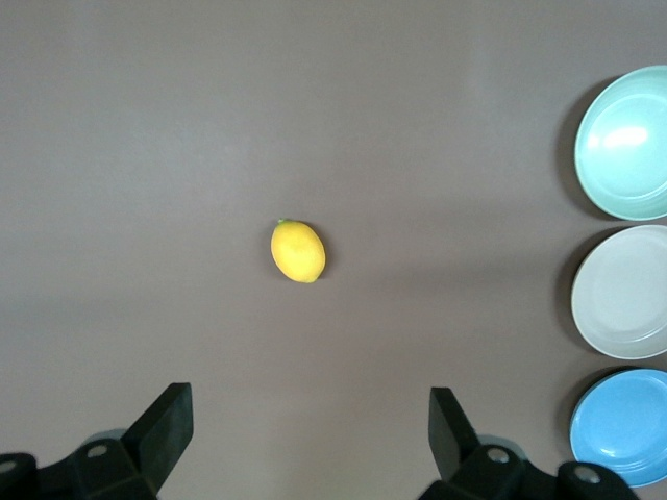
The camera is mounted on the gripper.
Taking depth into account, point (624, 313) and point (372, 381) are 38.9 centimetres apart.
The camera's distance to point (71, 68) comes out to 53.3 centimetres.
From point (80, 292) to point (291, 158) it is 36.1 centimetres.
Point (304, 293) sits 58.9 centimetres from the camera.
The z-distance from the camera to point (575, 456) is 61.5 centimetres.
The straight-line distance between point (575, 456) and point (304, 293) is 48.6 centimetres.
